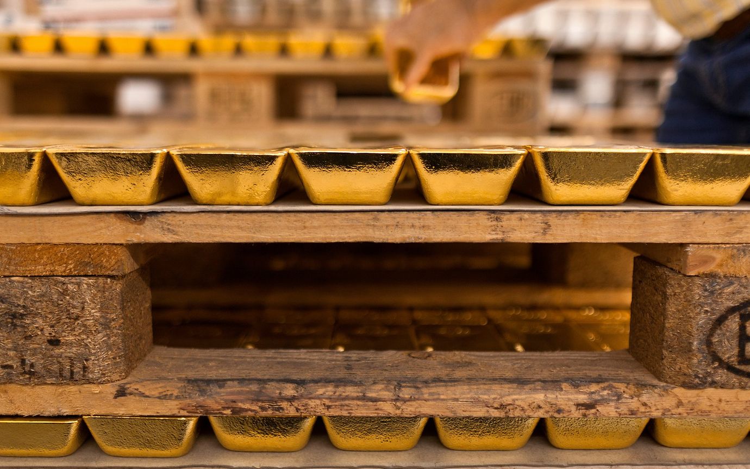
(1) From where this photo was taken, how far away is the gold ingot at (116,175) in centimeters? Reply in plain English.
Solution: Measured from the camera, the gold ingot at (116,175) is 45.0 centimetres away.
